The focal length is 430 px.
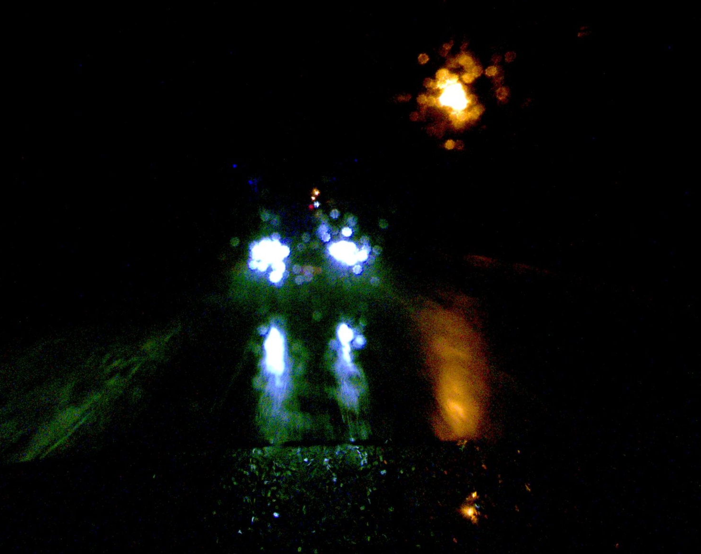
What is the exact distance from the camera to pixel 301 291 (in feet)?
30.0

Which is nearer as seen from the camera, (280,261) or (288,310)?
(288,310)

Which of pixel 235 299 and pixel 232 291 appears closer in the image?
pixel 235 299

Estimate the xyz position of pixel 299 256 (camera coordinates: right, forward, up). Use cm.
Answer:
(-101, 864, 39)

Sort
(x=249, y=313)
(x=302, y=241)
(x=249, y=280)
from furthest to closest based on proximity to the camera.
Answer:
(x=249, y=280), (x=302, y=241), (x=249, y=313)

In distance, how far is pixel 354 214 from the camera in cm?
6145

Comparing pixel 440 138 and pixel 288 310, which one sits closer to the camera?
pixel 288 310

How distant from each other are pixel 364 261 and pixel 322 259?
7.29 metres

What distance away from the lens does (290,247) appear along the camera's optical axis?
341 inches

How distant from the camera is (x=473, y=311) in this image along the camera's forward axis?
7819 millimetres

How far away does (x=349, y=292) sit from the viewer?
929 centimetres

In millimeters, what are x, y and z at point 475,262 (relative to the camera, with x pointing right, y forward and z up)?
(4239, 15396, 521)

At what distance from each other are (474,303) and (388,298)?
1.57 meters

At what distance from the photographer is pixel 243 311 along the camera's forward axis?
779 centimetres

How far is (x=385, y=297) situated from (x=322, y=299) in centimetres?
126

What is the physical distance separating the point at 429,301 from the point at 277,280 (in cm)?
293

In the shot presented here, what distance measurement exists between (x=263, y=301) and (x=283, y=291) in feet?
3.25

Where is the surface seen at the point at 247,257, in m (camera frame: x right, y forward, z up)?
(-4.28, 17.76, 0.76)

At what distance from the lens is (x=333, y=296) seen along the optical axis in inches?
350

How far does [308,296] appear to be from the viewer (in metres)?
8.34

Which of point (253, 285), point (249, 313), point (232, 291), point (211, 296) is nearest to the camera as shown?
point (249, 313)

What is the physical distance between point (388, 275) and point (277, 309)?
180 inches

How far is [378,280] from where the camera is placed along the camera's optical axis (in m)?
11.3
